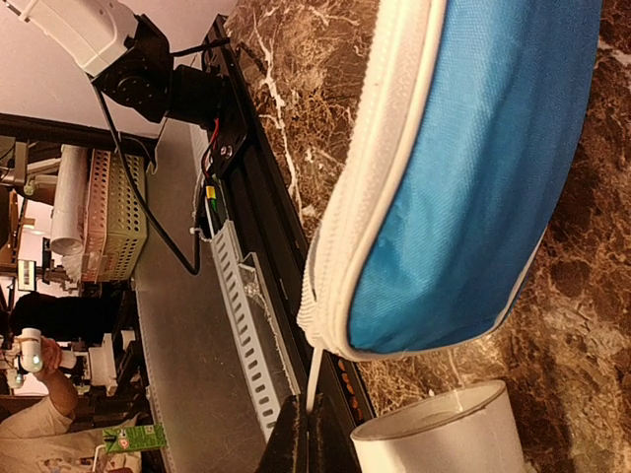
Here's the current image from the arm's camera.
### Work out how far the point at (x=350, y=76) is from the camera's viewpoint. Use centimetres. Just the number.
21.5

### Find the distance between the point at (x=518, y=170) and the camera. Use centimetres. Just the number.
6.7

### If I'm looking through this camera, how far away is the point at (x=371, y=255)? Use centimetres. Just the number.
6.8

### Any idea how far the point at (x=168, y=398) is from the point at (x=350, y=76)? Use centimetres. Just the number.
49.6

### What is the distance between the point at (x=237, y=409) and the point at (x=371, y=255), measured point to point? Use centimetres. Just the number.
28.3

